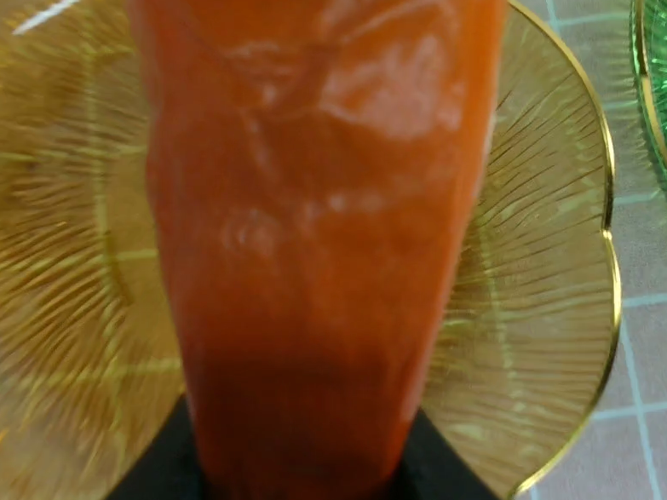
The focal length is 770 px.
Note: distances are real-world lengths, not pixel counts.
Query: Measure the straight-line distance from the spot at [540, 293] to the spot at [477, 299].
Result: 23 mm.
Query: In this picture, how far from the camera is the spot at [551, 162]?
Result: 303 mm.
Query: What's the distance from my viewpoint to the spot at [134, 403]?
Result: 265 mm.
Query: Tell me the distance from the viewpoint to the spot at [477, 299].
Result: 304 mm.
